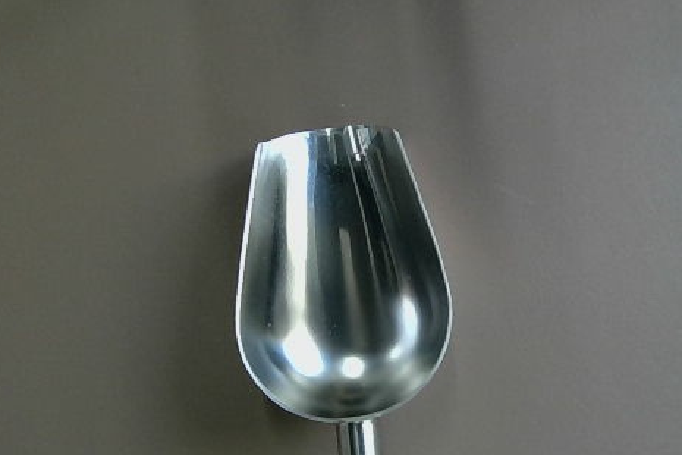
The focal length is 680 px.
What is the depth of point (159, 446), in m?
0.35
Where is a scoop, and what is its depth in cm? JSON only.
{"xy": [345, 295], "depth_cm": 31.1}
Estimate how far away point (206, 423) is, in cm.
34.8
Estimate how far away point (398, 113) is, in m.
0.35
